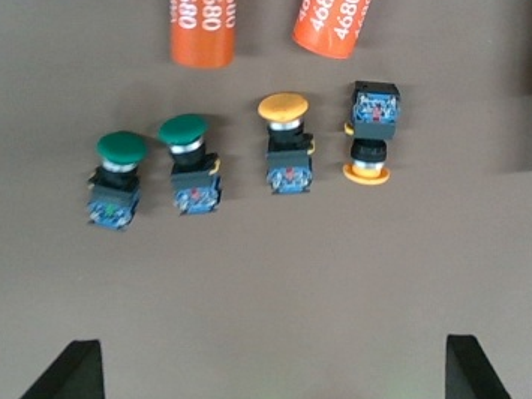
Which way should the gripper drift, left or right, to bump into the green button @ <122, 147>?
left
If a person described the green button @ <122, 147> as being to the left of the yellow-capped button @ <282, 108> here, did they get it right?
yes
